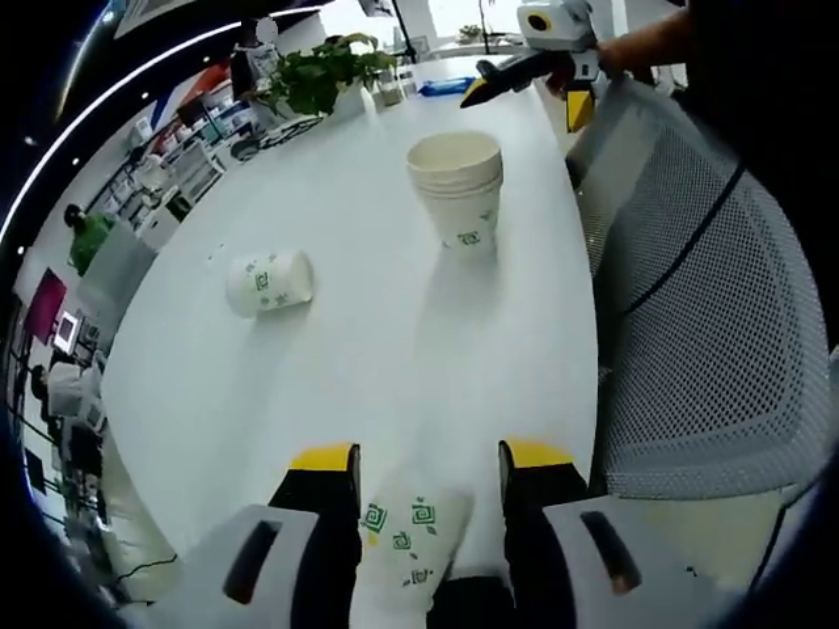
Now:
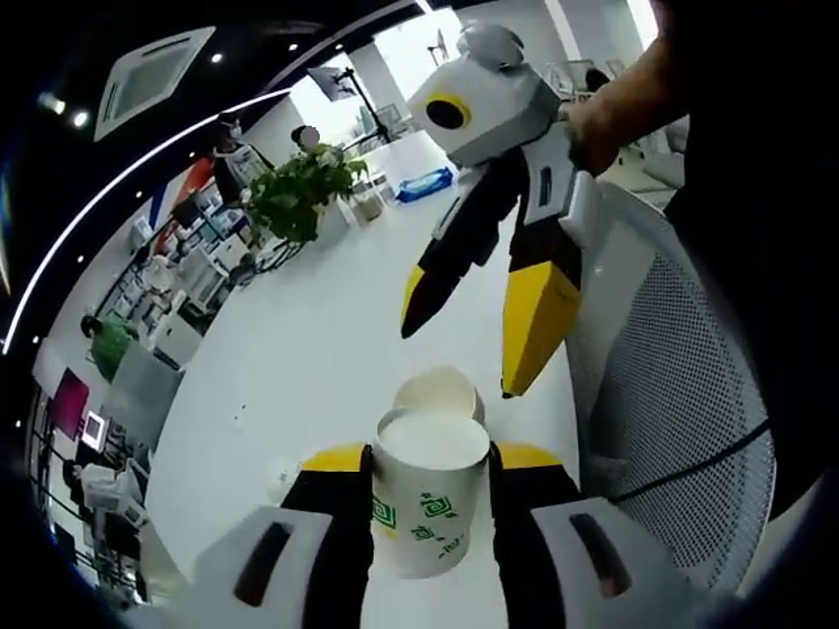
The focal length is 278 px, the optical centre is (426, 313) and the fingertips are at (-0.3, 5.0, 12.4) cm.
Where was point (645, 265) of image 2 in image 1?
[654, 139]
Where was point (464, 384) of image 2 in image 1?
[491, 144]
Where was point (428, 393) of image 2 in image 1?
[448, 157]
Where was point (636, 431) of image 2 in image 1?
[640, 256]
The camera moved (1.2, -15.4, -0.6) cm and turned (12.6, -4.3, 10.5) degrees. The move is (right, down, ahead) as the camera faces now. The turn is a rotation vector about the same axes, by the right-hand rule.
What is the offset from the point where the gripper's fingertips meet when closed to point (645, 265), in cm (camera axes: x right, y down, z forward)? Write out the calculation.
Match in image 1: (654, 139)
Lens distortion: too large to triangulate
Depth by eye ≈ 21.9 cm
Right of the camera ≈ 22.8 cm
Down from the camera ≈ -5.0 cm
From the fingertips = (right, down, depth) - fingertips = (22.8, -5.0, 21.9) - (-0.3, 5.0, 12.4) = (23.1, -10.0, 9.5) cm
If I closed now, would that point be between the fingertips? no
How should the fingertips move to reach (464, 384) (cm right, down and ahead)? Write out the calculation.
Match in image 1: (491, 144)
Lens distortion: too large to triangulate
Depth by eye ≈ 21.1 cm
Right of the camera ≈ 3.0 cm
Down from the camera ≈ 5.5 cm
From the fingertips = (right, down, depth) - fingertips = (3.0, 5.5, 21.1) - (-0.3, 5.0, 12.4) = (3.3, 0.5, 8.7) cm
If I closed now, would that point be between the fingertips? no
